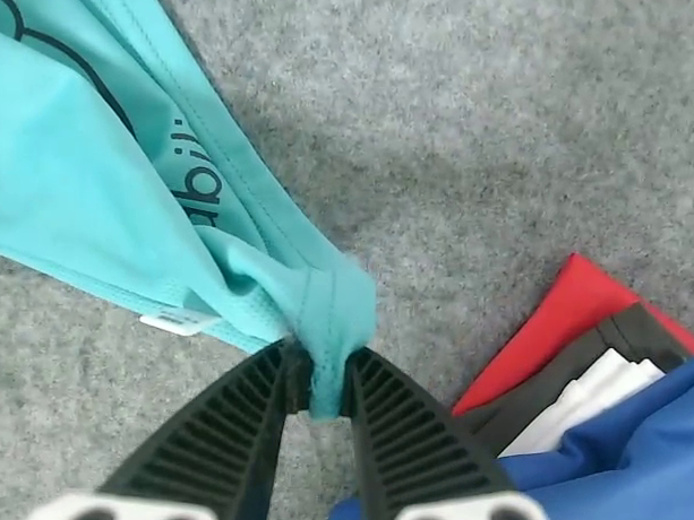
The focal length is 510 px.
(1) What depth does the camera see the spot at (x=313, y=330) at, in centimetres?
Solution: Looks like 13.2 centimetres.
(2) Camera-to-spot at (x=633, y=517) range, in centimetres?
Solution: 16.1 centimetres or so.
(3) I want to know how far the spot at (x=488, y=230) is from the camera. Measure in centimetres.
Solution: 21.6 centimetres.
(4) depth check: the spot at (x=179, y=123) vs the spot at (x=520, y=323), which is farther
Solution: I think the spot at (x=520, y=323).
